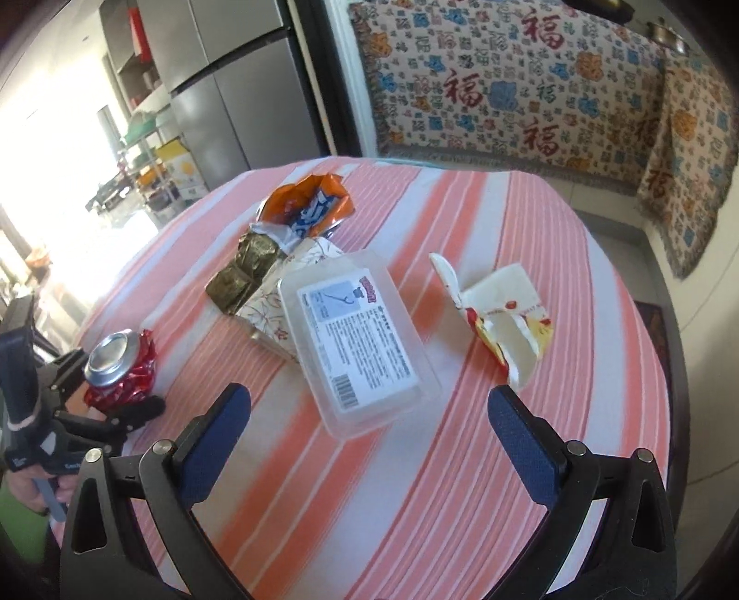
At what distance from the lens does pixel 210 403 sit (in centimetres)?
17.1

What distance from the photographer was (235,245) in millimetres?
285

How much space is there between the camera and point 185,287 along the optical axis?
259mm

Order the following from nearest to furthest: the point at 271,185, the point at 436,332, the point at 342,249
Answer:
the point at 436,332 → the point at 342,249 → the point at 271,185

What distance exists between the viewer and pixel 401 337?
13.5 centimetres

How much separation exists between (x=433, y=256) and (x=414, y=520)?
14.2 cm

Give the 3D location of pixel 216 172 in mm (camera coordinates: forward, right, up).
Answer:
(1205, -768, 689)

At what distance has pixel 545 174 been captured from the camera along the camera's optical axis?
0.704 m

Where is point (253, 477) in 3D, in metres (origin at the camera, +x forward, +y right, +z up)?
(0.137, -0.066, -0.100)

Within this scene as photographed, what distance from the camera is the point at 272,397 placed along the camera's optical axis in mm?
168

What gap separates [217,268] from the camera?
0.265 metres

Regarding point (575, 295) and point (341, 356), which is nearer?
point (341, 356)

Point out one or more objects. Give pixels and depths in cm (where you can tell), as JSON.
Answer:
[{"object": "torn white carton", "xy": [503, 309], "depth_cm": 16.2}, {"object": "clear plastic box", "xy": [358, 337]}]

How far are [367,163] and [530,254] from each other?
243mm

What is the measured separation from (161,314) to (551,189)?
43.1cm

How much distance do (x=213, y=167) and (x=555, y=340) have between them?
156.0cm

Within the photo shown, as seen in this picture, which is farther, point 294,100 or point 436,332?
point 294,100

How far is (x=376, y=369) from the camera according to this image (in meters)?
0.129
